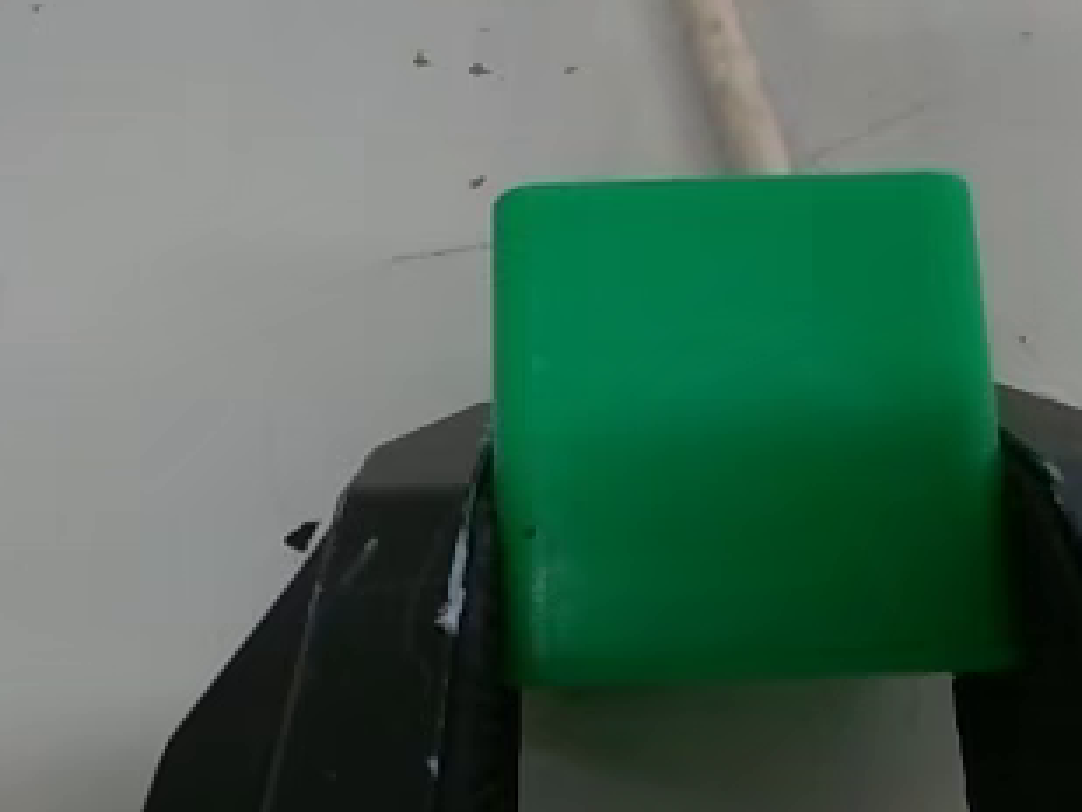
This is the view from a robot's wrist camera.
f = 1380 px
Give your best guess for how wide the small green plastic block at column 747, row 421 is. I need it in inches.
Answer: The small green plastic block at column 747, row 421 measures 1.1 inches across.
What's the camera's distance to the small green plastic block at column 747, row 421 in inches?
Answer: The small green plastic block at column 747, row 421 has a depth from the camera of 3.1 inches.
